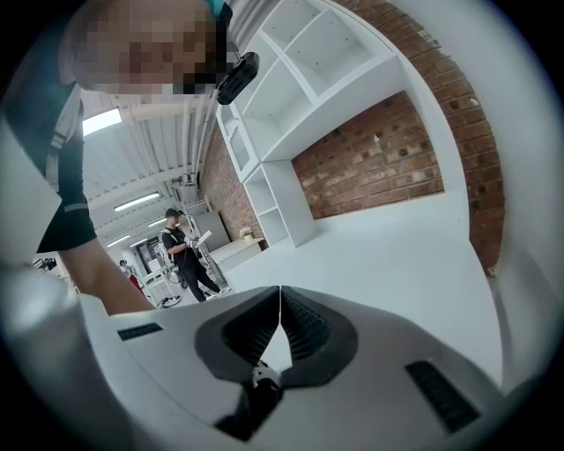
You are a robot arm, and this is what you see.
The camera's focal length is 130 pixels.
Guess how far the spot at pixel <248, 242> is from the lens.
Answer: 1610 millimeters
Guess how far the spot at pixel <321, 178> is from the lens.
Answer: 761 millimeters
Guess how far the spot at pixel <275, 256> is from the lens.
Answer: 705 millimeters
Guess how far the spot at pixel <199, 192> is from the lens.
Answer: 3615 millimeters
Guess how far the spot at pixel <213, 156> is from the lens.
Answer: 1872 millimeters
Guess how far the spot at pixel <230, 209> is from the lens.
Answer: 2106 millimeters
